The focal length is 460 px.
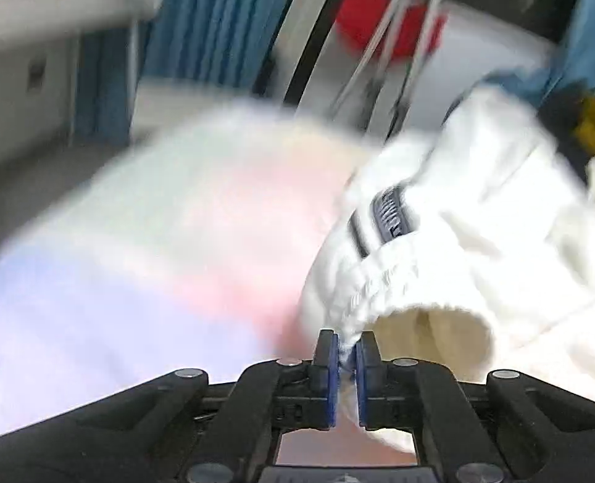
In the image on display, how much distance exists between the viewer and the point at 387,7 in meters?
1.33

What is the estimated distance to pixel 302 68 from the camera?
4.046ft

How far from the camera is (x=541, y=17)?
1465 millimetres

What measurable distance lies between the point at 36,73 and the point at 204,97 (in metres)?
0.84

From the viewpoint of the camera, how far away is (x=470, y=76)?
1559 mm

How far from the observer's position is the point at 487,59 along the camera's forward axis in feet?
4.95

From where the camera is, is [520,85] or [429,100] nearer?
[520,85]

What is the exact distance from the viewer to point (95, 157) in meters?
1.89

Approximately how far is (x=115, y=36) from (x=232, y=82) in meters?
0.61

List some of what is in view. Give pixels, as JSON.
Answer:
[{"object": "white garment", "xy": [471, 234]}, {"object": "pastel bedspread", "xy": [94, 295]}]

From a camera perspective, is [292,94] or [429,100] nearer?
[292,94]

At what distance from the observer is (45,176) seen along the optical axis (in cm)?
167.5

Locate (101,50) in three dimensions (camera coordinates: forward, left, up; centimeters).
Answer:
(182.6, 90.5, 84.8)

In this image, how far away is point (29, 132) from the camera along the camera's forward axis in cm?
171.8

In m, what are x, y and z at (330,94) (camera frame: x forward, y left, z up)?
(1.675, -0.119, 0.556)

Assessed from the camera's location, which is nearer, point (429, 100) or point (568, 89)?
point (568, 89)

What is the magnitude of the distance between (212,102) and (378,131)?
613 mm

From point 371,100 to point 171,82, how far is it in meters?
0.86
